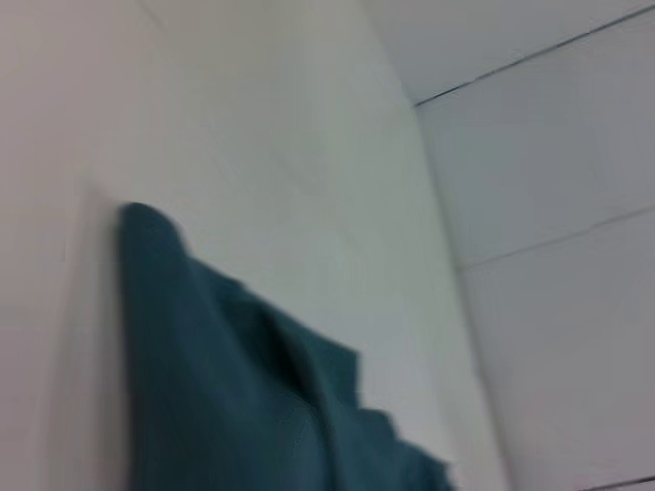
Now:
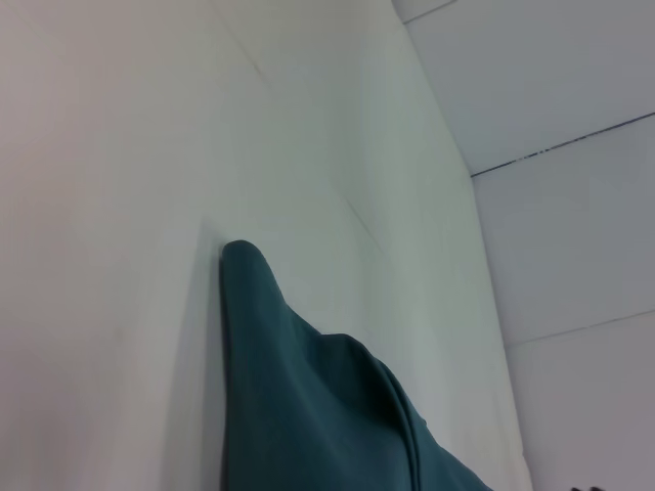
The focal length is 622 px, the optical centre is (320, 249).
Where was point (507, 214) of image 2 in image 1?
[453, 142]
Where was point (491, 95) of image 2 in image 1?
[430, 21]
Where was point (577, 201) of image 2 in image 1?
[520, 124]
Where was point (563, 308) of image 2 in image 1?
[508, 231]
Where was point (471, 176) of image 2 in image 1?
[414, 106]
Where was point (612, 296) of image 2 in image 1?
[554, 215]
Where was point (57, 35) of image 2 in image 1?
out of view
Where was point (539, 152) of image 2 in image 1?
[482, 77]
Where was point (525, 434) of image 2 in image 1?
[475, 353]
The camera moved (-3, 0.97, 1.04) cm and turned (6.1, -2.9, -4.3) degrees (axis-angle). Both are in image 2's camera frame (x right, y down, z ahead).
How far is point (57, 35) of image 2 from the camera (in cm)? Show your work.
Same point in image 1: out of view, so can't triangulate
Depth by eye ≈ 23.3 cm
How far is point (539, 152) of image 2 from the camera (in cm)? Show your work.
Same point in image 1: (482, 77)
Lens distortion: small
Corrected for the turn = (482, 77) rotated by (-6.1, 2.9, 4.3) degrees = (522, 158)
Shift in x = 522 - 539 = -17 px
Pixels from centre = 522 - 320 = 202 px
Depth = (focal length × move right - pixels from centre × move ahead) / shift = (622 × (-3) - 202 × 1.04) / (-17) = (-1866 - 210.08) / (-17) = -2076.08 / (-17) = 122.1 cm
